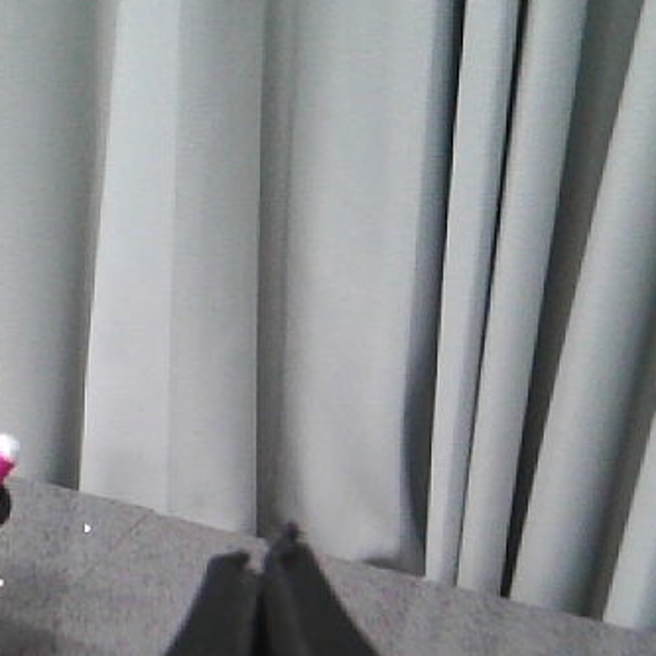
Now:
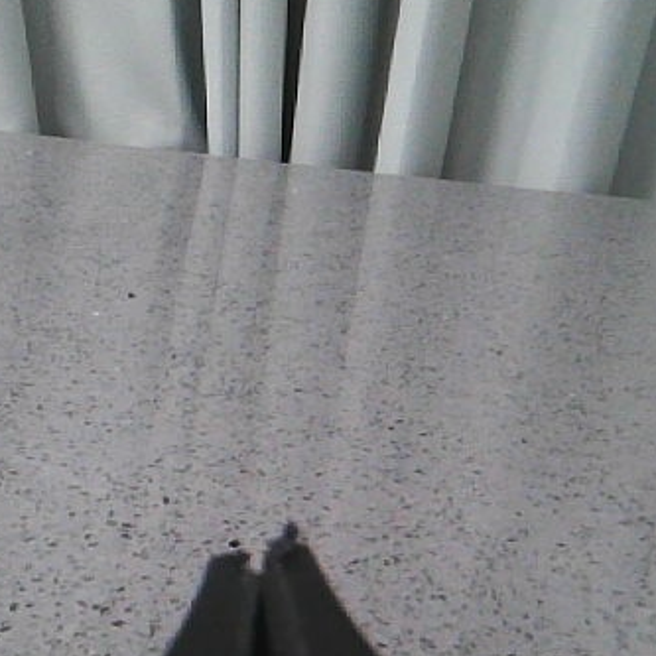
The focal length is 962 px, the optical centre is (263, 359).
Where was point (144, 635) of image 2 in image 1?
out of view
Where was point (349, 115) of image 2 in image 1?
[581, 547]
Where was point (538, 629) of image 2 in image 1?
out of view
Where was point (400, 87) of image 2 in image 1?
[641, 531]
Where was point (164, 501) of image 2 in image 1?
out of view
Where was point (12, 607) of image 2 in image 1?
out of view
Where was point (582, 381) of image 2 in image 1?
out of view
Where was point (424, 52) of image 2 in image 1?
out of view
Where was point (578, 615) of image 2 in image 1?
out of view
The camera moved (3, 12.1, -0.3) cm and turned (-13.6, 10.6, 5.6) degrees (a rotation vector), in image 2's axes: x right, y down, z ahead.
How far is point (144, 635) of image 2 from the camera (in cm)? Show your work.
Same point in image 1: out of view, so can't triangulate
Estimated depth ≈ 22.7 cm
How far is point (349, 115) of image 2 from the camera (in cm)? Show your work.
Same point in image 1: (581, 547)
Lens distortion: small
Corrected for the turn = (581, 547) rotated by (13.6, -10.6, -5.6) degrees = (394, 291)
Parallax in y = 291 - 115 = 176 px
Pixels from centre = 291 - 359 = -68 px
Depth = (focal length × move down - pixels from centre × move ahead) / parallax = (962 × 12.1 - (-68) × (-0.3)) / 176 = (11640.2 - 20.4) / 176 = 11619.8 / 176 = 66.0 cm
